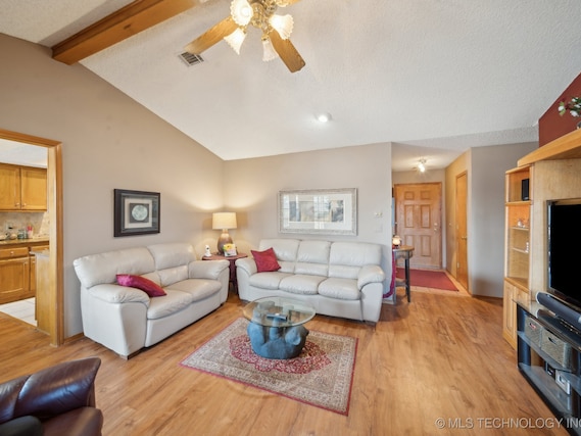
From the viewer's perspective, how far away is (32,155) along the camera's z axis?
3.46 m

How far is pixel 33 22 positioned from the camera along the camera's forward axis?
79.7 inches

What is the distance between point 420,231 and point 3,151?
7.43 meters

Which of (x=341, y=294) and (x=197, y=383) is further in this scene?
(x=341, y=294)

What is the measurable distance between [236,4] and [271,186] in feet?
9.84

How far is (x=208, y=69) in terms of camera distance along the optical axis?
8.26 feet

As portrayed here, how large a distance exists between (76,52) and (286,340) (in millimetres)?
3354

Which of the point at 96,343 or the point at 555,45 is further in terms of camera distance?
the point at 96,343

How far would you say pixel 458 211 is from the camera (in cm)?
438

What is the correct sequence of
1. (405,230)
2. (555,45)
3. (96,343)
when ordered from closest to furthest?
(555,45) < (96,343) < (405,230)

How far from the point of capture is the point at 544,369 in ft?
6.12

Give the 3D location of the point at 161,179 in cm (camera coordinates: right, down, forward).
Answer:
(-190, -57, 355)

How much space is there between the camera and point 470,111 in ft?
9.02

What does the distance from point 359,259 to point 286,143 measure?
214 centimetres

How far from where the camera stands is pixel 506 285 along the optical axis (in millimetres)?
2474

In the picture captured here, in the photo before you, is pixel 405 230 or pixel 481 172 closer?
pixel 481 172

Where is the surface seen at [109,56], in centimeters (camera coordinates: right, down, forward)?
(-186, -166, 248)

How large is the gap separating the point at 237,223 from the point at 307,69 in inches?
116

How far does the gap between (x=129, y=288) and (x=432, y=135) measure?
4104 millimetres

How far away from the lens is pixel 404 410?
163 centimetres

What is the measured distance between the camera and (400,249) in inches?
139

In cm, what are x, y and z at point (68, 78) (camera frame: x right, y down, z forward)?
(-233, -148, 255)

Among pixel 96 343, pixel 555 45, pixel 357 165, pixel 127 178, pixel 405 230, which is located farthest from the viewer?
pixel 405 230
